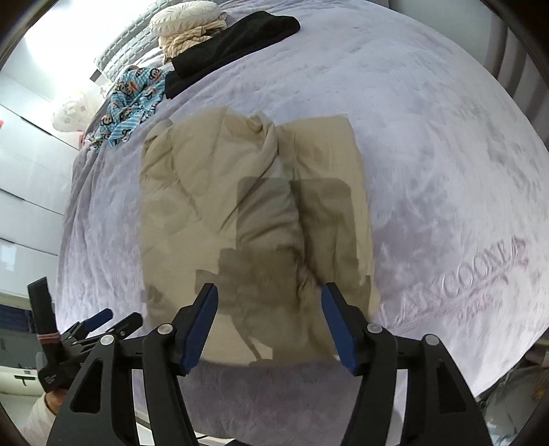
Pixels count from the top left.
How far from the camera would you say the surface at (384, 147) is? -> 0.245 meters.
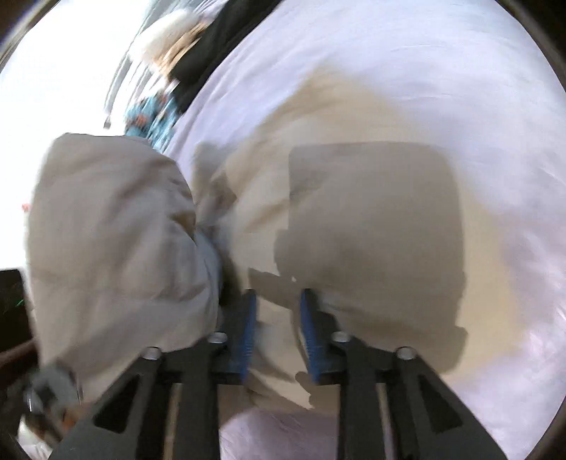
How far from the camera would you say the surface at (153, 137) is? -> 0.545 meters.
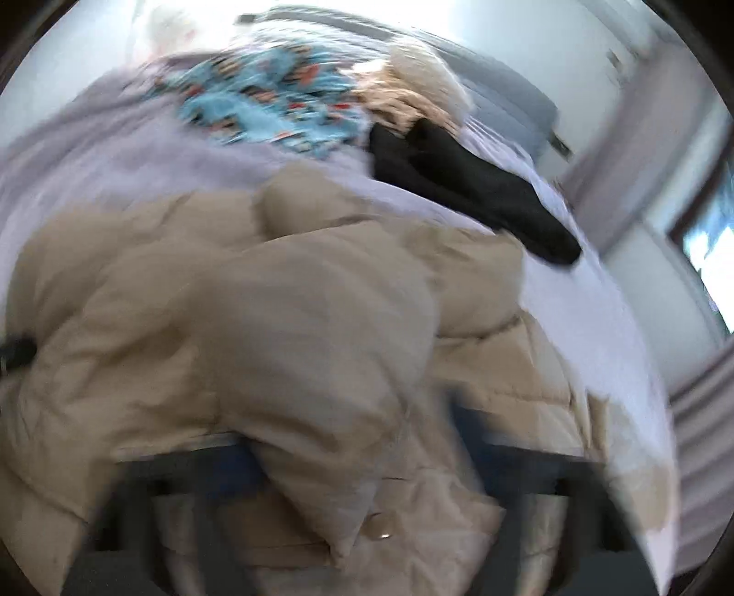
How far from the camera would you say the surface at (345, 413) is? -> 0.093 meters.
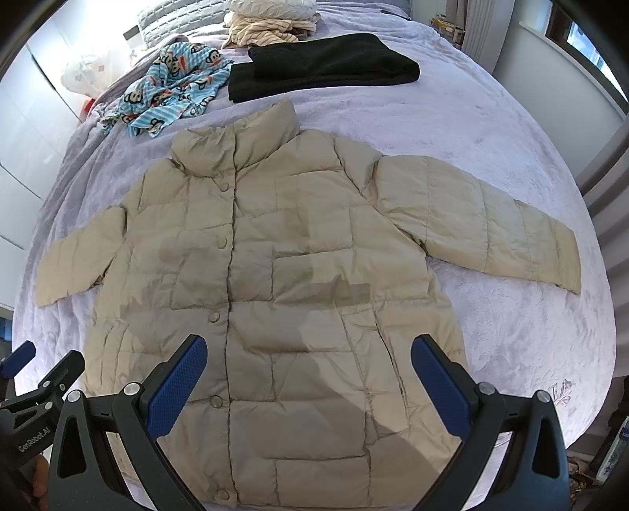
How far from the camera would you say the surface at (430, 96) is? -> 0.435 meters.
